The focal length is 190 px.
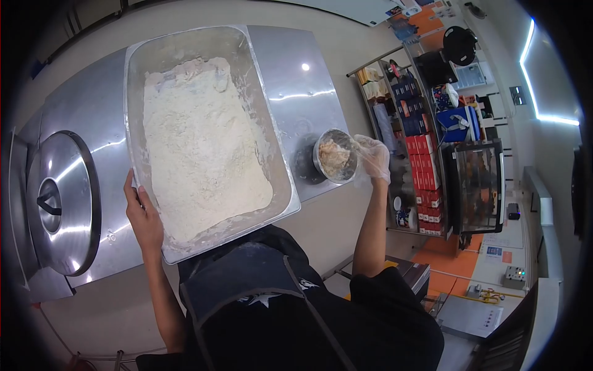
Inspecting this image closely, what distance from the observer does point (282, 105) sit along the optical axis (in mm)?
569

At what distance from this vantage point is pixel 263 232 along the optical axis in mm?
447

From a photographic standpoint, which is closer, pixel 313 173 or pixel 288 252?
pixel 288 252

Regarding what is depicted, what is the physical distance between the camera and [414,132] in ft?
4.87

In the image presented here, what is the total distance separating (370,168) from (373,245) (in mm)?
181

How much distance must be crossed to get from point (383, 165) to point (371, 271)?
0.826ft

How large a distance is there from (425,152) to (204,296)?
187.6 centimetres

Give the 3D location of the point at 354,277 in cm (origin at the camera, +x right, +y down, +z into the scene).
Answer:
(12.1, 17.8, 35.5)

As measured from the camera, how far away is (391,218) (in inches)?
80.09

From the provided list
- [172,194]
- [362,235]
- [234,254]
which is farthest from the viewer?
[362,235]

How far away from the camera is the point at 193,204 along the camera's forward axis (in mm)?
409

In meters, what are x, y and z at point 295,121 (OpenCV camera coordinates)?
(-0.003, -0.229, 0.591)

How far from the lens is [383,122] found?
1.79 metres

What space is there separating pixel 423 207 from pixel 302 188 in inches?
64.51

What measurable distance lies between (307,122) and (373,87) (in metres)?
1.59

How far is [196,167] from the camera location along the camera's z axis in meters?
0.42

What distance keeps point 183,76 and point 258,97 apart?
25.9 centimetres

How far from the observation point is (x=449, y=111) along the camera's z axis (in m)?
1.22

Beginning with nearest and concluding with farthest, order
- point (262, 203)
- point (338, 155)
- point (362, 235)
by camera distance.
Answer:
point (362, 235)
point (262, 203)
point (338, 155)

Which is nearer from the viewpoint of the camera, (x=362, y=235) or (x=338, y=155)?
(x=362, y=235)

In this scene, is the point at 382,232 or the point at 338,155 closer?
the point at 382,232

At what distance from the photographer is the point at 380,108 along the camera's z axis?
1778 mm

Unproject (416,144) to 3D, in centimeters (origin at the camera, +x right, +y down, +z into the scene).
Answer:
(113.9, -45.7, 151.1)
